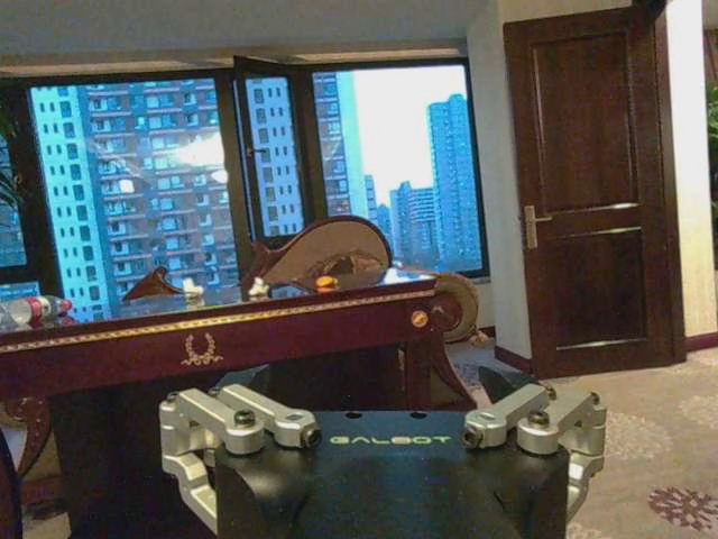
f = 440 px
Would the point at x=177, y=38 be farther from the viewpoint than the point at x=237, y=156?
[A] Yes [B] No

B

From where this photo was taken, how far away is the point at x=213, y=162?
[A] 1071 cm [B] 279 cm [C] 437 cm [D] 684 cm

B

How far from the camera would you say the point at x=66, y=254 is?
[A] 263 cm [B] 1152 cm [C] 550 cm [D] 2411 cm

A

